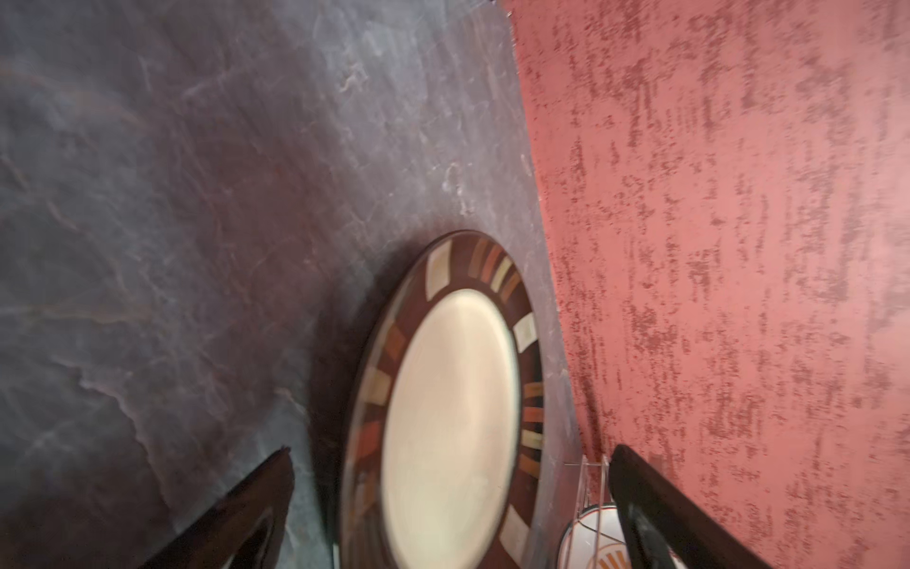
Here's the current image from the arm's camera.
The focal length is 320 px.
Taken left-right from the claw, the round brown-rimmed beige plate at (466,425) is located 9 mm to the right.
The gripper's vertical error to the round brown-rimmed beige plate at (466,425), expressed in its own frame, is 78 mm down.
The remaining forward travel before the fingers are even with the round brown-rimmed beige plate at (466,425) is 79 mm.
